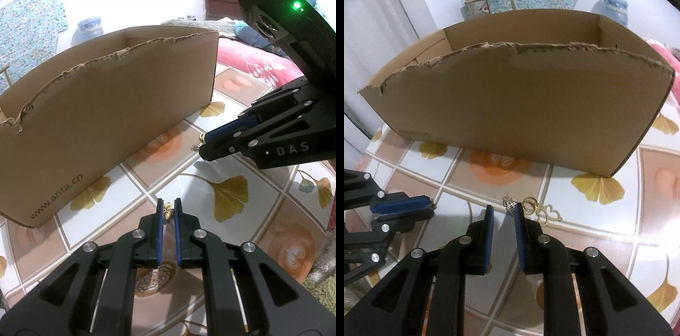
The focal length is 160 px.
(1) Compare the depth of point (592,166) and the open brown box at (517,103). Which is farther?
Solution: Point (592,166).
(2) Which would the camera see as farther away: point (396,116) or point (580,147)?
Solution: Point (396,116).
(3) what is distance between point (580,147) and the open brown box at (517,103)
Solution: 5.6 cm.
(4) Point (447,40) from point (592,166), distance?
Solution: 34.9 cm.
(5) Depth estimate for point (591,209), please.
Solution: 12.0 cm.
